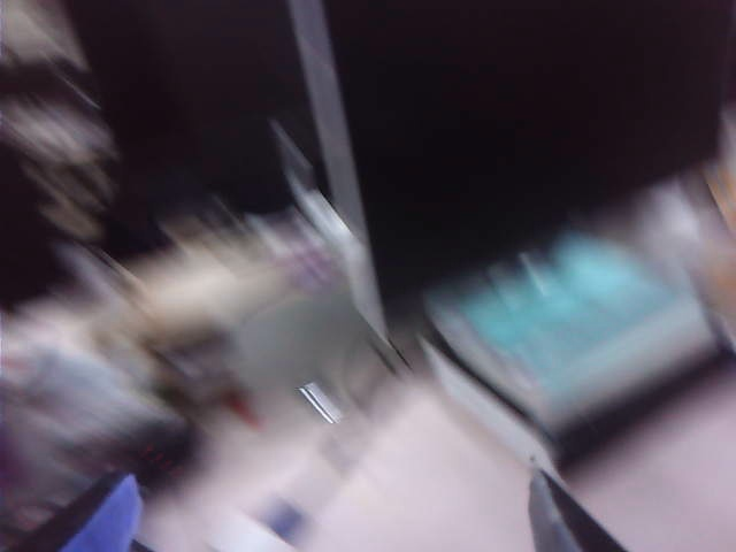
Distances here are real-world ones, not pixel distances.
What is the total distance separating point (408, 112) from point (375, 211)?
0.082 meters

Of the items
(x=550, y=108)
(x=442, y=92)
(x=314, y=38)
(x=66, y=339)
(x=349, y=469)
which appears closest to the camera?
(x=314, y=38)

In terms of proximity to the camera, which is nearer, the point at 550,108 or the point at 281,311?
the point at 550,108

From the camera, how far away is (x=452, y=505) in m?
0.501

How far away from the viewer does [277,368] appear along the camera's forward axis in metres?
0.626

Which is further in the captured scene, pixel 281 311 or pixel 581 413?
pixel 281 311

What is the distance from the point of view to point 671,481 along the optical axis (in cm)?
48.8

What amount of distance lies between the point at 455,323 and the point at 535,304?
9.7 centimetres

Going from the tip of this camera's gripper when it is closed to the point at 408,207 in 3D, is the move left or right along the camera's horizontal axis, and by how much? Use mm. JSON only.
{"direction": "right", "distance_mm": 36}

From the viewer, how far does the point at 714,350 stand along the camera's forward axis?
592 mm

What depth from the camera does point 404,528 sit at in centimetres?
48.7

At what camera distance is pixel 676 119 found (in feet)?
1.972

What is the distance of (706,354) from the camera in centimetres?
58.7

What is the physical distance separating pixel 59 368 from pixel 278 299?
27.2 centimetres

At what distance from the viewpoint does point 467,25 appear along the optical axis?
1.381 feet

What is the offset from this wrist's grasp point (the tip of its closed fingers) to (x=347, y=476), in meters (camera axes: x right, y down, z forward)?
(-0.022, 0.172, 0.456)

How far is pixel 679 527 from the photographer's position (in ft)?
1.470

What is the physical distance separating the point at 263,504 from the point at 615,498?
0.340 metres

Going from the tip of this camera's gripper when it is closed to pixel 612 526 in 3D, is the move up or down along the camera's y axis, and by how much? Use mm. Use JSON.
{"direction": "down", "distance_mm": 179}

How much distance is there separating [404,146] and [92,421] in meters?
0.461

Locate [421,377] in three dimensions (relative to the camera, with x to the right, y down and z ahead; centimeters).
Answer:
(5.7, 13.1, 67.8)

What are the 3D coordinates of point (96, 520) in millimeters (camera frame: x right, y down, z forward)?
(-43, 37, 81)

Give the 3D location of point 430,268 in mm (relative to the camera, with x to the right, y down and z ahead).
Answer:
(49, -8, 478)

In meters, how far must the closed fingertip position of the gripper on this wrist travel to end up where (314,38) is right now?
0.353

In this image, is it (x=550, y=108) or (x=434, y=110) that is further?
(x=550, y=108)

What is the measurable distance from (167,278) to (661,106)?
64.7 centimetres

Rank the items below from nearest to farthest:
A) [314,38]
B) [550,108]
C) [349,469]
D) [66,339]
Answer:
1. [314,38]
2. [550,108]
3. [349,469]
4. [66,339]
